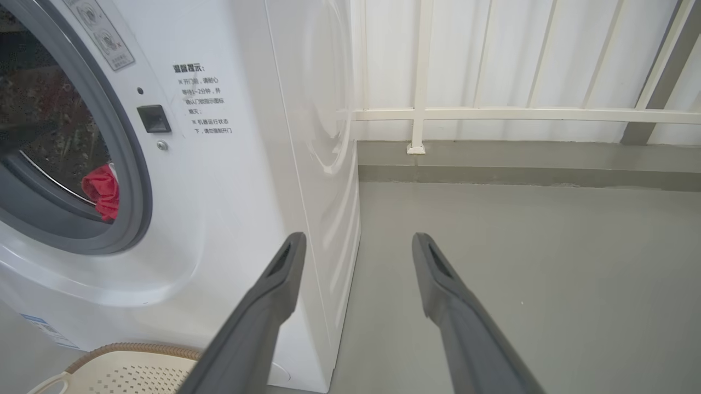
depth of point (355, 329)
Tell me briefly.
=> The estimated depth of point (355, 329) from the camera is 23 inches.
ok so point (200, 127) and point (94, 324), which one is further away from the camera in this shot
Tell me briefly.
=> Of point (200, 127) and point (94, 324), the more remote from the camera is point (94, 324).
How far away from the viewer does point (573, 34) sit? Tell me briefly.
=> Seen from the camera, point (573, 34) lies at a depth of 36 inches.
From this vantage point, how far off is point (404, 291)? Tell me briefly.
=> The estimated depth of point (404, 291) from the camera is 26 inches.
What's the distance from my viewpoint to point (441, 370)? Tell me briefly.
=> Point (441, 370) appears at a camera distance of 20 inches.
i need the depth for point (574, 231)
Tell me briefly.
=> From the lens, point (574, 231) is about 32 inches away.
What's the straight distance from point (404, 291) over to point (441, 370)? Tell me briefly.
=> A string stretched from point (404, 291) to point (441, 370) would measure 8 inches.
